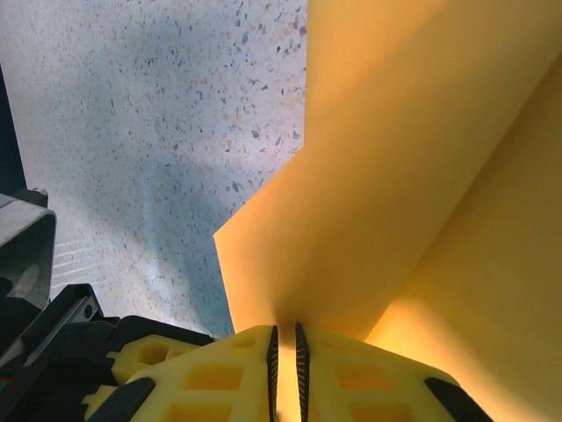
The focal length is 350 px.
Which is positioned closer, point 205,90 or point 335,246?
point 335,246

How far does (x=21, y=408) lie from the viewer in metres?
0.11

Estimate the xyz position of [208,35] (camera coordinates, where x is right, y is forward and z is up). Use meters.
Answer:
(-0.031, 0.142, 0.075)

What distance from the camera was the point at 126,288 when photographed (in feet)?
0.92

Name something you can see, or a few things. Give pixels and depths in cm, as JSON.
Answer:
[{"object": "paper", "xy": [395, 176], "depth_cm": 9.9}]

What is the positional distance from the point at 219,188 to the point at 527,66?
0.12 metres

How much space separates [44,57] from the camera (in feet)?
1.06

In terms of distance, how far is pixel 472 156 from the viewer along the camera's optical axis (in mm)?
86

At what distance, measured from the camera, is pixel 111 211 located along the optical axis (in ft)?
0.89

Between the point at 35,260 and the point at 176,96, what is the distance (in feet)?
0.33

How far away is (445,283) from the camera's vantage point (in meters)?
0.10

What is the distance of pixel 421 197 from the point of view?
96 mm

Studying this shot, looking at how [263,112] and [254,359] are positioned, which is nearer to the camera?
[254,359]

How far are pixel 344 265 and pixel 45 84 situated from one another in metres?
0.37

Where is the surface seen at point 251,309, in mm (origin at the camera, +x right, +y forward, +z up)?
(-10, 111, -31)

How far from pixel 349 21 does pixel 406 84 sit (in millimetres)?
25

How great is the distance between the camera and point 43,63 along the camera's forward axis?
12.94 inches

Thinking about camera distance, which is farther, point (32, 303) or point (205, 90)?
point (205, 90)
